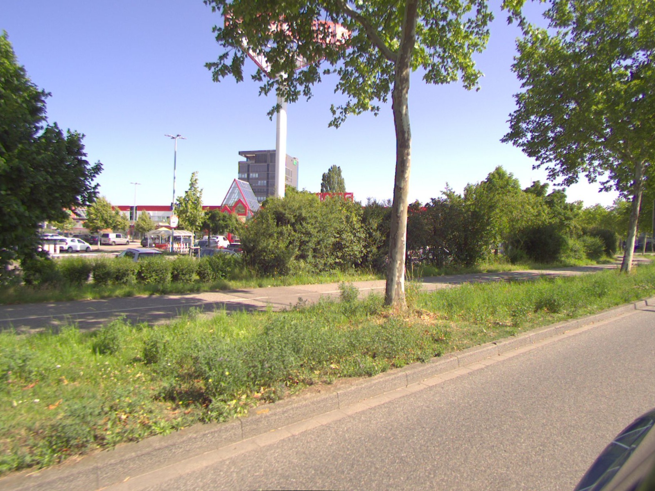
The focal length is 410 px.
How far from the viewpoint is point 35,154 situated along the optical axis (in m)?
9.36

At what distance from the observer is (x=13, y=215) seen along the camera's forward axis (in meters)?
8.56

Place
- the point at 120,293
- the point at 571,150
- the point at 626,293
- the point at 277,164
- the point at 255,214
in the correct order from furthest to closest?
1. the point at 277,164
2. the point at 571,150
3. the point at 255,214
4. the point at 626,293
5. the point at 120,293

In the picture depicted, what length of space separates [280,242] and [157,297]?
16.2 ft

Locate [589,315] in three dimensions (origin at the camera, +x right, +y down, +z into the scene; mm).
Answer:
(5007, 1288, 8208)

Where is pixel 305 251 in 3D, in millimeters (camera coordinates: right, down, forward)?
(-804, 195, 14219)

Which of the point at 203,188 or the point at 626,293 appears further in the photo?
the point at 203,188

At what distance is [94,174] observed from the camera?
33.2ft

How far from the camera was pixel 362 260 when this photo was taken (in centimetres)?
1799

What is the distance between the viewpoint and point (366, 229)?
17100 mm

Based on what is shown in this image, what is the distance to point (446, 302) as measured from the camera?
833 centimetres

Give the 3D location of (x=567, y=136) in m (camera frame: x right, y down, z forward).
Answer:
(10.65, -4.70, 18.94)

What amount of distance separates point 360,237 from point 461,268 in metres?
8.11

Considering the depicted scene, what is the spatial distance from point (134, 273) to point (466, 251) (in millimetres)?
17500

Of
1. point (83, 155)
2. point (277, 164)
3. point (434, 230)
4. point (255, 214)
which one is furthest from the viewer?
point (277, 164)

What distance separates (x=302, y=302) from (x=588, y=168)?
20142mm

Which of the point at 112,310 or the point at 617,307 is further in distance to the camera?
the point at 617,307

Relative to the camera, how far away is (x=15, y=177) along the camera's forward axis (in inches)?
330

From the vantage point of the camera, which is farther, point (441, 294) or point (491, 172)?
point (491, 172)

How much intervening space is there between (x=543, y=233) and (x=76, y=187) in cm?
3134

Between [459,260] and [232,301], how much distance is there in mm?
16070

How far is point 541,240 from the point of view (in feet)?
104

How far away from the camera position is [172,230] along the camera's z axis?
42.4m
